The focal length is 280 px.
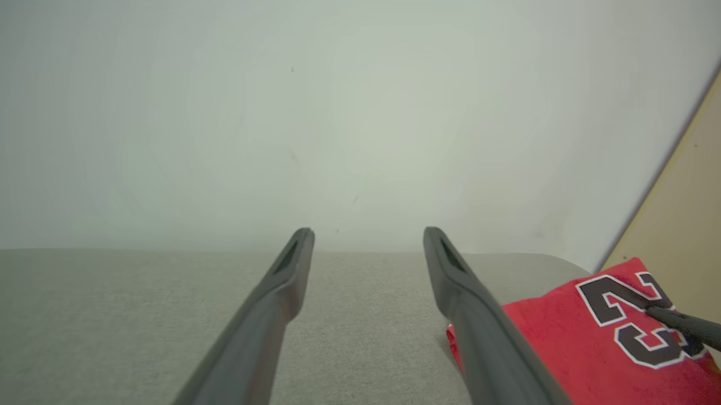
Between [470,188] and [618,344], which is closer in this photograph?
[618,344]

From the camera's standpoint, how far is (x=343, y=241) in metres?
0.717

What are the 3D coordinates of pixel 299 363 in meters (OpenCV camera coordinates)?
(-0.046, 0.134, 0.218)

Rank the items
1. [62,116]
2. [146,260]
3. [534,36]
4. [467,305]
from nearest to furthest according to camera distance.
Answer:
[467,305]
[146,260]
[62,116]
[534,36]

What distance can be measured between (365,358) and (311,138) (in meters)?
0.447

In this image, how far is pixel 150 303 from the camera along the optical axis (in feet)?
0.816

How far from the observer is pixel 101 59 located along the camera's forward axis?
427mm

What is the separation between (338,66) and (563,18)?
1.984 feet

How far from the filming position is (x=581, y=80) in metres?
0.772

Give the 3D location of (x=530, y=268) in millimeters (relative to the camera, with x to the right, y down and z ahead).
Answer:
(327, 141, 523)

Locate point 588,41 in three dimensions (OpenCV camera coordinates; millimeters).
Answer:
(630, -416, 731)

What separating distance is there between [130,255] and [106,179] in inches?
10.63

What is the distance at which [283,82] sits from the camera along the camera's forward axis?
528 mm

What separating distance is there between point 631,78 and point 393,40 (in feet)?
2.740

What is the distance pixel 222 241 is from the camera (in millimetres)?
608

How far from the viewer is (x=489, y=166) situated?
30.80 inches

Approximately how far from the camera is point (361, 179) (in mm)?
663

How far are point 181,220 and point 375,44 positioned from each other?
52.9 cm

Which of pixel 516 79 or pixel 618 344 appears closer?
pixel 618 344

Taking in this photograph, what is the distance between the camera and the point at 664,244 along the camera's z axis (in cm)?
88.8

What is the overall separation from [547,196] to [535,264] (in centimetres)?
47.6

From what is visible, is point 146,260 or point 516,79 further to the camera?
point 516,79

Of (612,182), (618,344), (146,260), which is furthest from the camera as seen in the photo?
(612,182)
